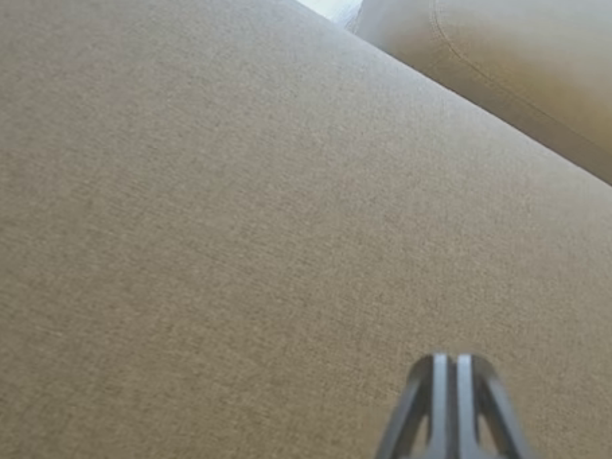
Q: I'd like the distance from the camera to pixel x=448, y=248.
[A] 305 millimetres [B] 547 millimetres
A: [A] 305 millimetres
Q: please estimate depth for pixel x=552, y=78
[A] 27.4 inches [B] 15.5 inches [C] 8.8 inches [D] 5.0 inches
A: [A] 27.4 inches
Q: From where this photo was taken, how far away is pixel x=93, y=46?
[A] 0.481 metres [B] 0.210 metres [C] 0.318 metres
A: [C] 0.318 metres
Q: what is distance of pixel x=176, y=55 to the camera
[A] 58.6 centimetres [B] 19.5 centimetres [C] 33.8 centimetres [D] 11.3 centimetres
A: [C] 33.8 centimetres
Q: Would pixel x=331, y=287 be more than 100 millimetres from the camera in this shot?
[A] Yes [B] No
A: [A] Yes
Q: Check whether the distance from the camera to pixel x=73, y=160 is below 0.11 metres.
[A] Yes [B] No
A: [B] No
